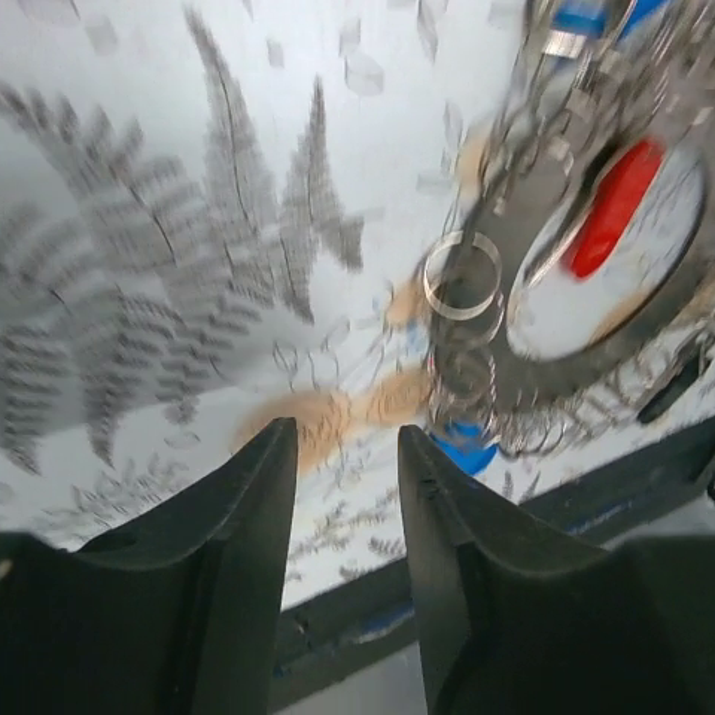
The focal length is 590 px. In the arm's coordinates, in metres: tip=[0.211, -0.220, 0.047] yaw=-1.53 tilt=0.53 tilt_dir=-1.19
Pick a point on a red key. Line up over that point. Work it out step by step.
Red key: at (621, 189)
Spot straight below the gripper: (298, 368)
Offset right in the image ≈ 0.101 m
Offset up in the image ≈ 0.039 m
Image right, in the arm's axes = (cos(yaw), sin(yaw)) = (cos(-1.53), sin(-1.53)) = (0.041, -0.999)
Image up, in the arm's axes = (-sin(yaw), cos(yaw)) = (0.999, 0.041)
Move = offset right * image right + offset up * image up = 0.101 * (0.041, -0.999) + 0.039 * (0.999, 0.041) = (0.043, -0.099) m
New position = tip + move = (0.211, -0.220) + (0.043, -0.099) = (0.254, -0.319) m
Length of the move = sqrt(0.043^2 + (-0.099)^2) = 0.108 m
Lined up before moving (within 0.02 m)? 0.108 >= 0.02, so no
